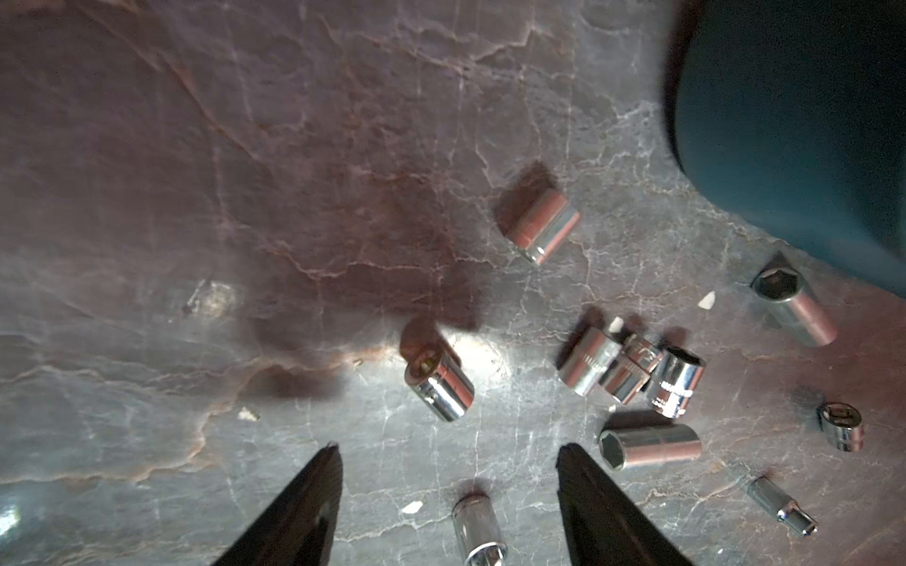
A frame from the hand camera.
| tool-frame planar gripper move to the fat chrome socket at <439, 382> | left: 0.3 centimetres, then up: 1.4 centimetres |
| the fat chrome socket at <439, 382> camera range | 10.3 centimetres |
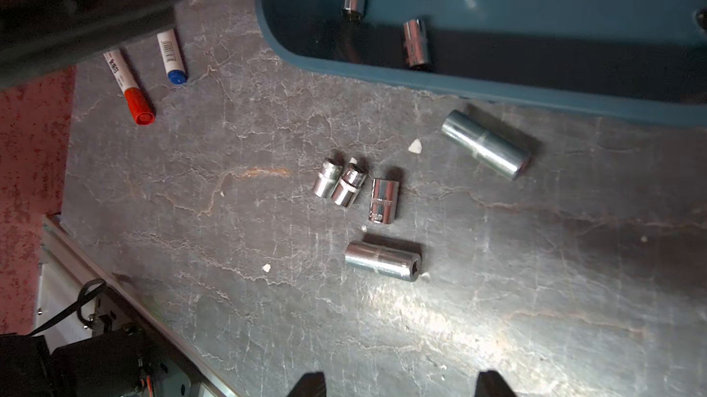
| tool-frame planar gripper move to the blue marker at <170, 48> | left: 21.6 centimetres, then up: 7.6 centimetres |
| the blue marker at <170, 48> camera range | 31.1 centimetres |
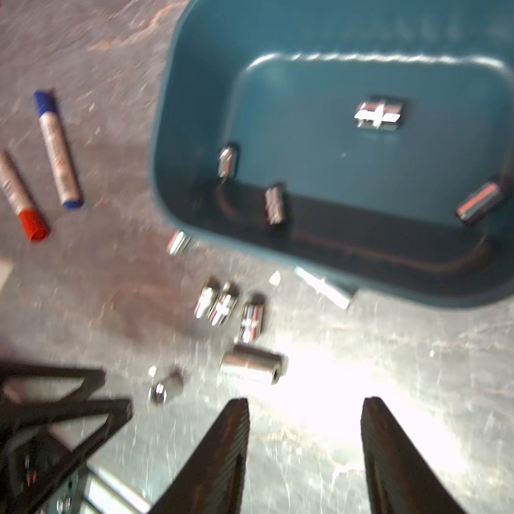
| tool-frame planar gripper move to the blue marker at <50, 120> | left: 29.5 centimetres, then up: 6.6 centimetres |
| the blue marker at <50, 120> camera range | 33.7 centimetres |
